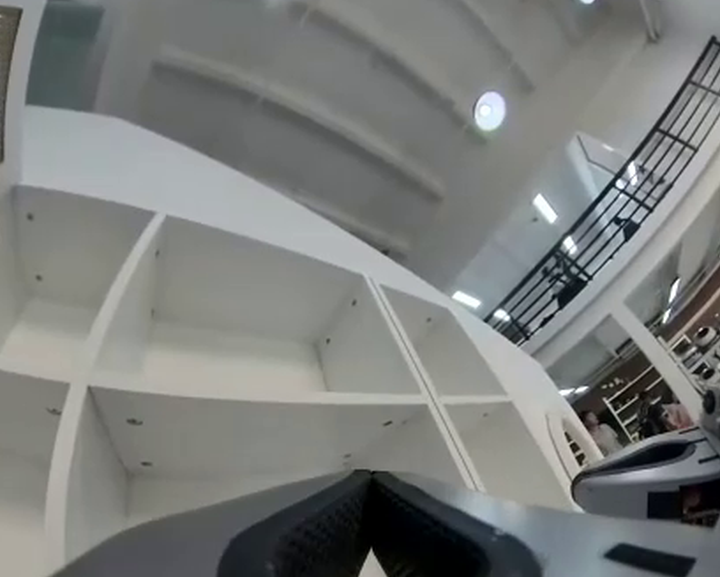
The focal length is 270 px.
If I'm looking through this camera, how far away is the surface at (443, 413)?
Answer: 34.3 cm
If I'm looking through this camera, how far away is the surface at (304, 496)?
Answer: 7.1 cm
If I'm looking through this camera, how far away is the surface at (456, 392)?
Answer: 60.2 cm
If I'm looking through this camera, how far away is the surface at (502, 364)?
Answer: 132.1 cm
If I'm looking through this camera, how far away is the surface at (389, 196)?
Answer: 477.2 cm
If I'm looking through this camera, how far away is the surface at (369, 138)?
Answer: 405.3 cm
